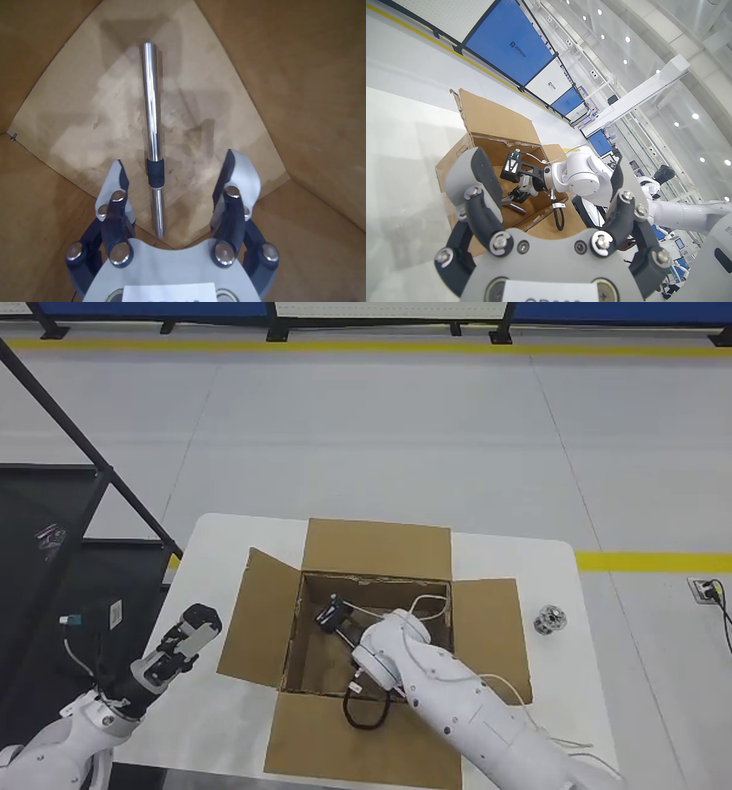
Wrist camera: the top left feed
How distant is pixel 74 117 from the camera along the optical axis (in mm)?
140

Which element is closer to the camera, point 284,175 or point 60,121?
point 60,121

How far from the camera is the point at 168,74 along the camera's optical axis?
134 mm

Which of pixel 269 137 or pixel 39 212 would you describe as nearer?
pixel 39 212

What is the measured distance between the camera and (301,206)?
169 mm

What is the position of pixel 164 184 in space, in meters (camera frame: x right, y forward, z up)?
(-0.023, 0.184, -0.042)

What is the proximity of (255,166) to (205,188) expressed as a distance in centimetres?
7.4

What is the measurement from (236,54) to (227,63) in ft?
0.046

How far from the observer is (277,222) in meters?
0.173

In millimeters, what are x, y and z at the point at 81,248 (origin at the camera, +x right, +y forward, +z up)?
(-51, 68, -49)

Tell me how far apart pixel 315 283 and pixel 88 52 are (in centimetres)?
29.5

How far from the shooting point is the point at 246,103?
0.155 meters

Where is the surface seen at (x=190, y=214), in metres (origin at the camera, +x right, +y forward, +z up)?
(0.011, 0.211, -0.094)

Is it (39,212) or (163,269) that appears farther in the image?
(39,212)

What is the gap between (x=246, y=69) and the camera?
4.96 inches

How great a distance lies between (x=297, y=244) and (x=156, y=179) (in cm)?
16.7

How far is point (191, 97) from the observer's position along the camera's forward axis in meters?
0.145

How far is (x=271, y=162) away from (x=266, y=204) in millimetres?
62

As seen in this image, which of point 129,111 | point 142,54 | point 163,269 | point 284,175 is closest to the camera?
point 163,269

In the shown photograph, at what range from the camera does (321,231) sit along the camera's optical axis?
139 mm

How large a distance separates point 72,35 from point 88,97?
0.055 metres

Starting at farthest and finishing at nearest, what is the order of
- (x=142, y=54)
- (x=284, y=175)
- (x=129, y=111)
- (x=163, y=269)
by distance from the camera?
(x=284, y=175) → (x=129, y=111) → (x=142, y=54) → (x=163, y=269)

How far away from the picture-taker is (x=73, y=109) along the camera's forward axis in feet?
0.448
